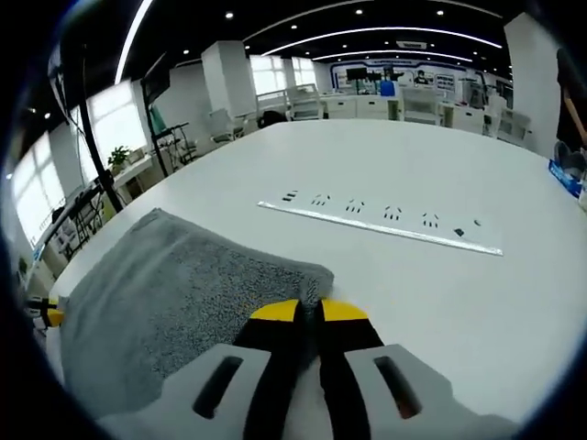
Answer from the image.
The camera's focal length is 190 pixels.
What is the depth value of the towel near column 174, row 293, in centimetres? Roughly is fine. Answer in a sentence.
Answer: The camera is separated from the towel near column 174, row 293 by 13 cm.
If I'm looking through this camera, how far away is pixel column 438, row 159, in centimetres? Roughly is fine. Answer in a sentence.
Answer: In camera coordinates, pixel column 438, row 159 has a depth of 27 cm.
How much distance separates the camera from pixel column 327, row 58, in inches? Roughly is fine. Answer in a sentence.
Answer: Pixel column 327, row 58 is at a depth of 211 in.
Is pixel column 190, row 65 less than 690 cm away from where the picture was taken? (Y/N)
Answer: Y
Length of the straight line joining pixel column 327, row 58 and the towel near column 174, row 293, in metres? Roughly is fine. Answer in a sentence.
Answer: The distance of pixel column 327, row 58 from the towel near column 174, row 293 is about 7.85 m.
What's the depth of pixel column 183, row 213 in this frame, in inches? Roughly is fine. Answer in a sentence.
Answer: The depth of pixel column 183, row 213 is 10 in.
